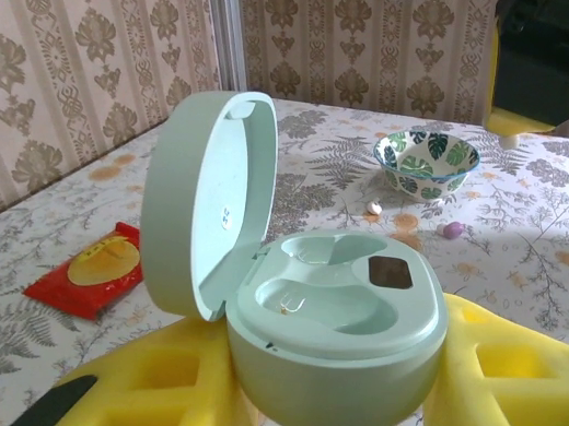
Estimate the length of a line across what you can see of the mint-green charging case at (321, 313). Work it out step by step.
Actual size: about 5.6 cm
Opposite edges: (158, 144), (414, 409)
Size in pixels = sqrt((414 - 158)^2 + (409 - 144)^2) = 368 px
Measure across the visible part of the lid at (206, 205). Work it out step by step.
Actual size: about 3.6 cm
Opposite edges: (192, 315), (222, 92)
Size in pixels = sqrt((222 - 192)^2 + (315 - 92)^2) = 225 px
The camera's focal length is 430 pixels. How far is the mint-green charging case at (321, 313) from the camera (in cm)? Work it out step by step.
Depth = focal length * actual size / size in pixels = 430 * 5.6 / 368 = 6.5 cm
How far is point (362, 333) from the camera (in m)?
0.068
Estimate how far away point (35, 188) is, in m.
0.543
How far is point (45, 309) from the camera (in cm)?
36.5
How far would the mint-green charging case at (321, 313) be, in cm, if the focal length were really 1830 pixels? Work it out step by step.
Depth = focal length * actual size / size in pixels = 1830 * 5.6 / 368 = 27.8 cm
